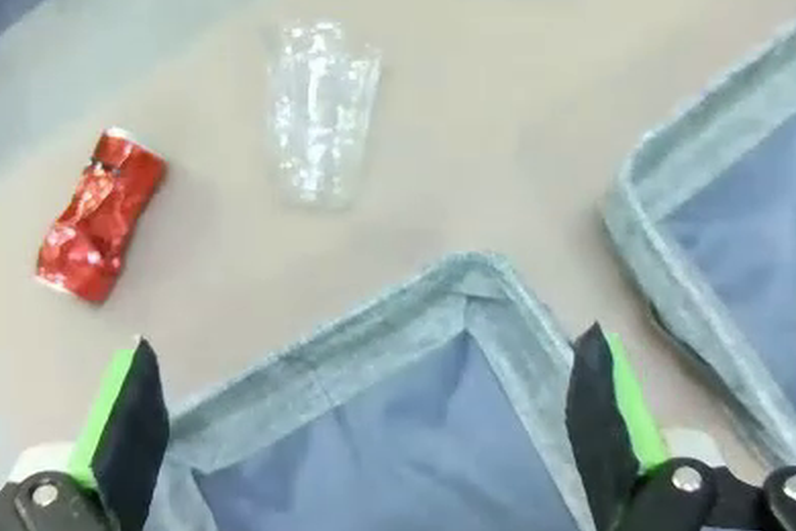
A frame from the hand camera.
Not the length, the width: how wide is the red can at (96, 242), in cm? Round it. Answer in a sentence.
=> Width-wise, the red can at (96, 242) comes in at 5 centimeters.
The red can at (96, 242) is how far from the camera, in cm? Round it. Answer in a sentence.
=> The camera is separated from the red can at (96, 242) by 52 centimeters.
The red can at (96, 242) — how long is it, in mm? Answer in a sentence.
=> From one end to the other, the red can at (96, 242) is roughly 120 millimeters.
